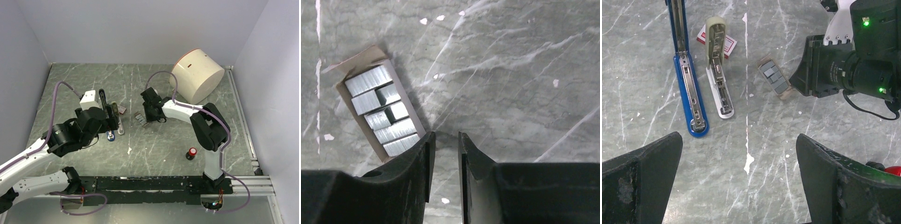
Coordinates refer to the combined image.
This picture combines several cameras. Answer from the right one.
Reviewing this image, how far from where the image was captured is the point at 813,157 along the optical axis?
0.371 feet

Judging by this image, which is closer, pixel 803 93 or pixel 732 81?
pixel 803 93

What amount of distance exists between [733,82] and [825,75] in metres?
0.168

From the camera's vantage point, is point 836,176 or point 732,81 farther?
point 732,81

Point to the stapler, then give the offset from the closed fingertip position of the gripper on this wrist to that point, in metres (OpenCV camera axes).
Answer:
[689, 93], offset (-0.096, -0.050, 0.190)

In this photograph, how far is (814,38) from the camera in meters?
0.311

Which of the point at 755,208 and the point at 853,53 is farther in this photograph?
the point at 755,208

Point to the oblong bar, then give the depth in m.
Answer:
(717, 70), 0.344 m

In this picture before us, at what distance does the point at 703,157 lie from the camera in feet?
1.175

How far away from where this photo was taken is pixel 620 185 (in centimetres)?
7.6

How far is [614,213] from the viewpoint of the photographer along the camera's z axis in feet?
0.237

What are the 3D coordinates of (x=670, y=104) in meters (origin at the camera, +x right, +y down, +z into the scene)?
(-0.144, -0.013, 0.352)

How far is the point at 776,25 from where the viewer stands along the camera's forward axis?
44.2cm

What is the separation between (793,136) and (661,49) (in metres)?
0.306

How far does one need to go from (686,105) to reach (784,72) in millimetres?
213

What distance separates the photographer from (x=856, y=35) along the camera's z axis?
0.233 m

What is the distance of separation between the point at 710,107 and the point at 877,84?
26.3cm

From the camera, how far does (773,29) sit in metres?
0.438

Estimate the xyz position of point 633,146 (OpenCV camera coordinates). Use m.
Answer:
(-0.195, 0.057, 0.326)
